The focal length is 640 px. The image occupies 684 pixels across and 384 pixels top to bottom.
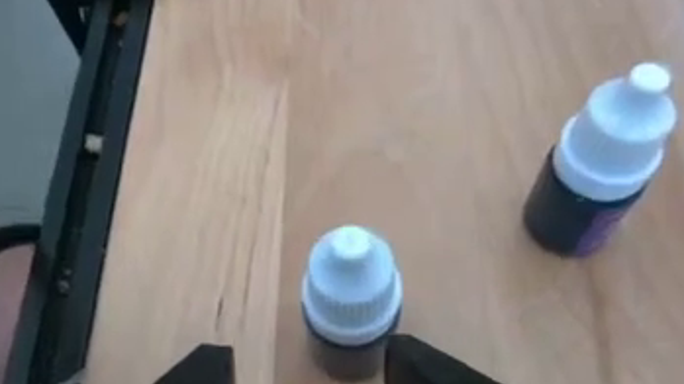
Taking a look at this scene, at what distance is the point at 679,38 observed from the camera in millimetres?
180

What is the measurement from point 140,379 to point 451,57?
0.379ft

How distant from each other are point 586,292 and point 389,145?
5.7cm

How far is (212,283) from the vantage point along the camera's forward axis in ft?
0.480

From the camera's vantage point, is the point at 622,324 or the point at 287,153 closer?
the point at 622,324

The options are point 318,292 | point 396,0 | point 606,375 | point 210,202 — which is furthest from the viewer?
point 396,0

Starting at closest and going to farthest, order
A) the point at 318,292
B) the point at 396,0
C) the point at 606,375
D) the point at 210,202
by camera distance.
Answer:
the point at 318,292, the point at 606,375, the point at 210,202, the point at 396,0

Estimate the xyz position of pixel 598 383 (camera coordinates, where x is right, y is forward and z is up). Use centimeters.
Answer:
(5.1, 13.4, -3.9)

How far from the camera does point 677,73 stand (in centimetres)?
17.4

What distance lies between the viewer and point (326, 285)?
0.339ft

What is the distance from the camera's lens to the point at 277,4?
0.193m

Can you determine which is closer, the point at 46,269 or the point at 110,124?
the point at 46,269

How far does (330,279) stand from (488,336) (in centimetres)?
5.2

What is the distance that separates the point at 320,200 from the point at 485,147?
0.042m

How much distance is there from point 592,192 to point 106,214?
0.111 meters

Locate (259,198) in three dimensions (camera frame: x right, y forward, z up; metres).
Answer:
(-0.021, 0.158, -0.002)

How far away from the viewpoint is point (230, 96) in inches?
6.89

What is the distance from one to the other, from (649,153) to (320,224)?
0.069 m

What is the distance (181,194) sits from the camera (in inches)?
6.26

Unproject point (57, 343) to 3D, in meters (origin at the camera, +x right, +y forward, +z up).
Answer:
(-0.067, 0.139, -0.035)

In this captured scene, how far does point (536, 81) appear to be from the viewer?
17.4 centimetres

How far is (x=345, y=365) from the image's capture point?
0.126m

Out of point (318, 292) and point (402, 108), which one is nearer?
point (318, 292)
